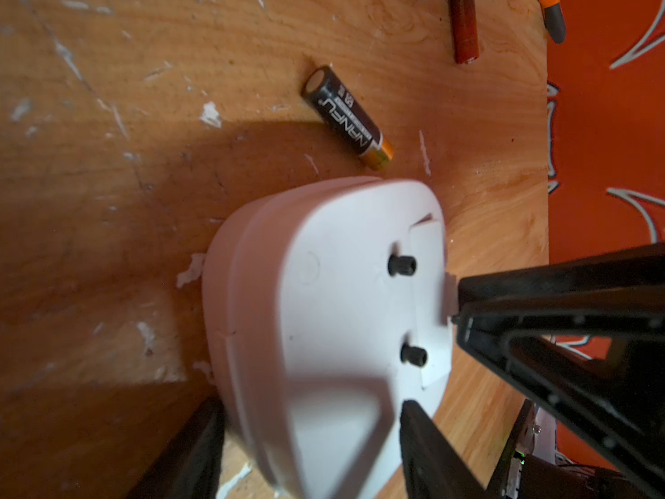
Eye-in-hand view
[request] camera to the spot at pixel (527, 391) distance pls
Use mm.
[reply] Its depth is about 127mm.
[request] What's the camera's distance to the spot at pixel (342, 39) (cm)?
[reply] About 13.2cm.
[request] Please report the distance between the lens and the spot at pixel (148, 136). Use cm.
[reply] Maybe 7.8cm.
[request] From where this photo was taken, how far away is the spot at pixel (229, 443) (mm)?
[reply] Close to 100mm.
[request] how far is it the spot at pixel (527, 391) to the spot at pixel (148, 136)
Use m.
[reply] Estimated: 0.158m.
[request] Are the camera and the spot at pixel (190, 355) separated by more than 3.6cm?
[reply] yes
